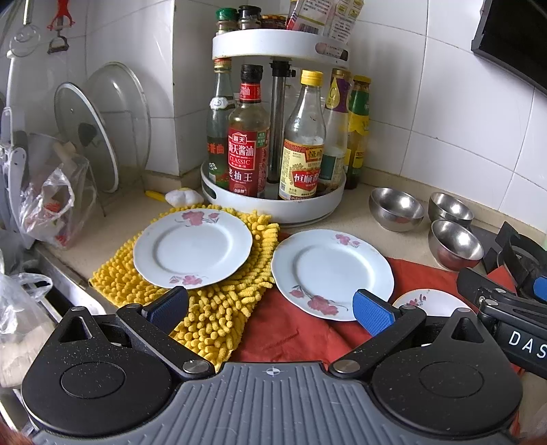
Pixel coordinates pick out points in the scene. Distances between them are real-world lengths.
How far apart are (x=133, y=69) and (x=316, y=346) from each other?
578mm

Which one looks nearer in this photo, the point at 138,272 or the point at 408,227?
the point at 138,272

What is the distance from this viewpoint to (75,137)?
15.20 inches

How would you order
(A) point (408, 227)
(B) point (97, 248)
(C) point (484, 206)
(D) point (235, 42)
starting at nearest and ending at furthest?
(D) point (235, 42)
(B) point (97, 248)
(A) point (408, 227)
(C) point (484, 206)

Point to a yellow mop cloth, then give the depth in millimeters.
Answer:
(205, 308), 279 millimeters

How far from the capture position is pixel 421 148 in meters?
0.528

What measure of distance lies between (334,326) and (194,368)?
25.8 cm

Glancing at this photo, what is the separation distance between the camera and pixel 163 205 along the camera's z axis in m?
0.480

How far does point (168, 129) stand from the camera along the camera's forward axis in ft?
1.460

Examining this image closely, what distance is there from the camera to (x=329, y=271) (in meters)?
0.354

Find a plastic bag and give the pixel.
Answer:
(44, 205)

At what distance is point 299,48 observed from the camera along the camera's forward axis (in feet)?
0.932

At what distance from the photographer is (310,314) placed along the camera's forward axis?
0.293m

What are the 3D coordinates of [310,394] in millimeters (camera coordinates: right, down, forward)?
(8, 36, 49)

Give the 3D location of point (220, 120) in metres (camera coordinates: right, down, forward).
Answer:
(-0.088, -0.185, 0.388)

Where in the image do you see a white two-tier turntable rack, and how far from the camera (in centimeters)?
[274,202], 40.3 centimeters

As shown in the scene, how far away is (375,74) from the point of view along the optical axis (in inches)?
18.77

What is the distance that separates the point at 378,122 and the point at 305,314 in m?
0.486

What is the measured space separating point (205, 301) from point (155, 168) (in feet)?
1.174

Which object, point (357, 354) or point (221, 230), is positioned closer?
point (357, 354)
